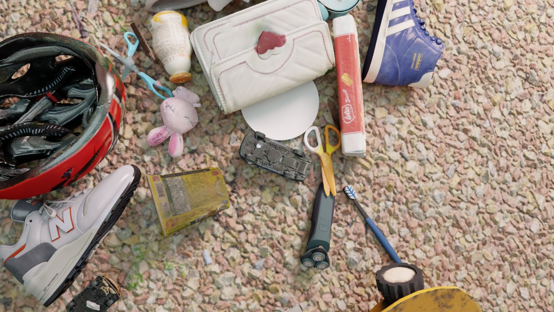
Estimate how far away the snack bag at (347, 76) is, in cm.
65.7
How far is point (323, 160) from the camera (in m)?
0.65
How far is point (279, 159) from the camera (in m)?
0.63
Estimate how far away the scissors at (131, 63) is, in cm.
62.4
